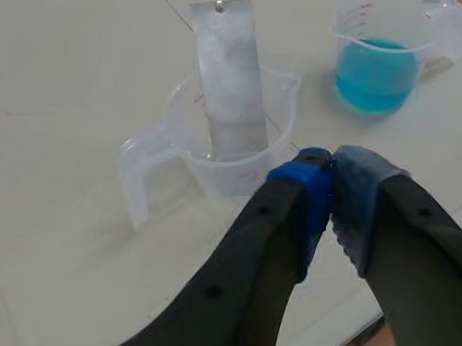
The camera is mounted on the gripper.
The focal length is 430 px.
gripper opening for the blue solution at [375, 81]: 2.8 in
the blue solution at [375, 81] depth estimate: 14.7 in
